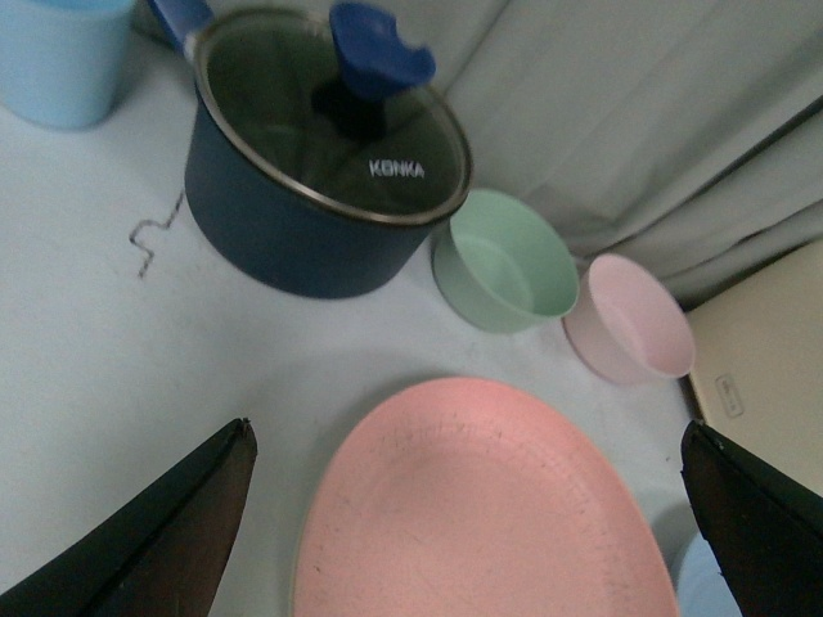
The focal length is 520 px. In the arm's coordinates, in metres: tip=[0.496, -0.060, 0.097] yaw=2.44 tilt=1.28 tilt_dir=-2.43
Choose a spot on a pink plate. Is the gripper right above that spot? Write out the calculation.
Pink plate: at (467, 501)
Going straight down, the gripper lands at: (226, 598)
Offset right in the picture: about 0.117 m
Offset up in the picture: about 0.060 m
Picture right, in the arm's axes = (cos(yaw), sin(yaw)) = (cos(2.44), sin(2.44)) = (-0.764, 0.645)
Picture up, in the arm's axes = (-sin(yaw), cos(yaw)) = (-0.645, -0.764)
Move = offset right * picture right + offset up * picture up = 0.117 * (-0.764, 0.645) + 0.060 * (-0.645, -0.764) = (-0.128, 0.030) m
Goal = tip + move = (0.496, -0.060) + (-0.128, 0.030) = (0.368, -0.030) m
Length of the move = sqrt((-0.128)^2 + 0.030^2) = 0.131 m
Lined up (within 0.02 m)? 0.131 >= 0.02, so no
